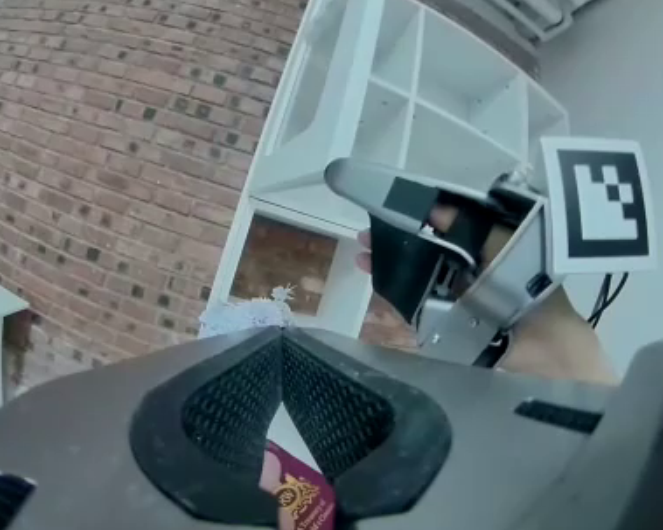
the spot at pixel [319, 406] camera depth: 10 cm
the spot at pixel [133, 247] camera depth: 63 cm
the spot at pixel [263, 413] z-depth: 10 cm
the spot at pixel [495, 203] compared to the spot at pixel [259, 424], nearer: the spot at pixel [259, 424]
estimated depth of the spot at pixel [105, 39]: 45 cm
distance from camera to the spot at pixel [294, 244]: 78 cm
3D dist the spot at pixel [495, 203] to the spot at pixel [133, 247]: 82 cm
